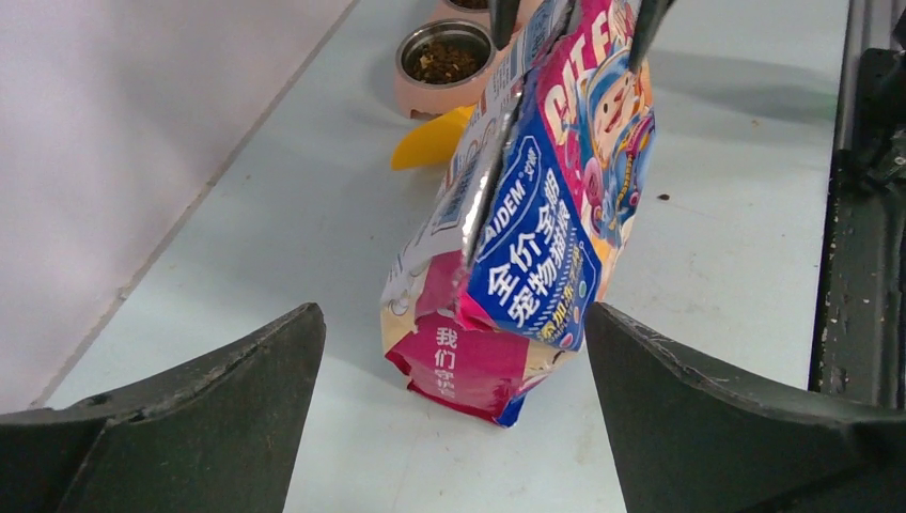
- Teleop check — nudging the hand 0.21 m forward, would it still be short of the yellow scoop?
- Yes.
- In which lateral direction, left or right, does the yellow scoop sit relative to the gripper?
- Left.
